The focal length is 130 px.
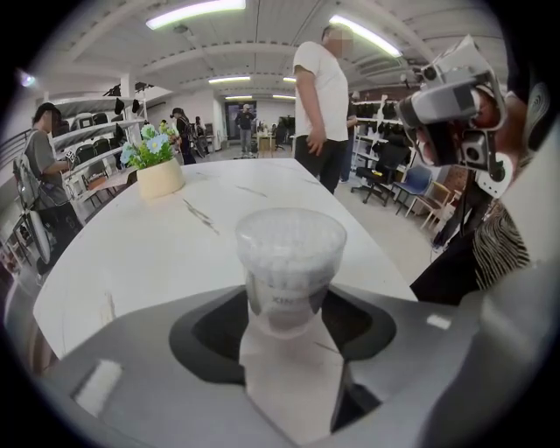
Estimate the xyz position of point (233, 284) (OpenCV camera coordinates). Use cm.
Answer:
(-4.7, 6.2, 11.8)

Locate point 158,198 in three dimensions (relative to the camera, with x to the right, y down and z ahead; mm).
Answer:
(-301, -59, 253)

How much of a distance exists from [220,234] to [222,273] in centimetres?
6.2

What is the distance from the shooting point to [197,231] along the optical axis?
0.175 metres

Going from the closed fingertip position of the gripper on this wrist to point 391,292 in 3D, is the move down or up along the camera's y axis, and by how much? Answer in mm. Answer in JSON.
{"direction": "down", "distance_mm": 24}

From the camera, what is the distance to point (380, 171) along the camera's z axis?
6.091 ft

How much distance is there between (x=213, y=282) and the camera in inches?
4.67

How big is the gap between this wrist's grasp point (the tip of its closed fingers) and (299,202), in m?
0.169

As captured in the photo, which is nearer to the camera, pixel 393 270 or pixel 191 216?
pixel 393 270

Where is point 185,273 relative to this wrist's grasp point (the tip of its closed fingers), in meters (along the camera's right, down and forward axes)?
(-0.114, 0.004, 0.012)

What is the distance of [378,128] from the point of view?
201.3 centimetres

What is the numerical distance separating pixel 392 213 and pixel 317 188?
7.145ft

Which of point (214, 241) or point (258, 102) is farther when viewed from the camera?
point (258, 102)

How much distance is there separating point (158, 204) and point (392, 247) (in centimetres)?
181.7

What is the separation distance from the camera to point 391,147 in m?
1.599

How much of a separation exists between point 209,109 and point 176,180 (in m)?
6.082

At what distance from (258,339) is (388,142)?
281.2 cm

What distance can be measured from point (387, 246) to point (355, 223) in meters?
1.460

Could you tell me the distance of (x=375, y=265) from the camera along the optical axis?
0.137 meters

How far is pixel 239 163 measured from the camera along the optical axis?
1.568 ft

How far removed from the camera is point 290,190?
290 mm

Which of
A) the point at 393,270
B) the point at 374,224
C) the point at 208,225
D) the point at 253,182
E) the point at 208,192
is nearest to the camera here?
the point at 393,270

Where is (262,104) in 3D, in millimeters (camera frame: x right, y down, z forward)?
(-778, -4981, 4422)

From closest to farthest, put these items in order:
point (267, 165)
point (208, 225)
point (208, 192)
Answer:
1. point (208, 225)
2. point (208, 192)
3. point (267, 165)

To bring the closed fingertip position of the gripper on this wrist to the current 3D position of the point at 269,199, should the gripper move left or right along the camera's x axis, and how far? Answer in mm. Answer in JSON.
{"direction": "left", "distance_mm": 30}

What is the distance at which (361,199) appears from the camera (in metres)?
1.957
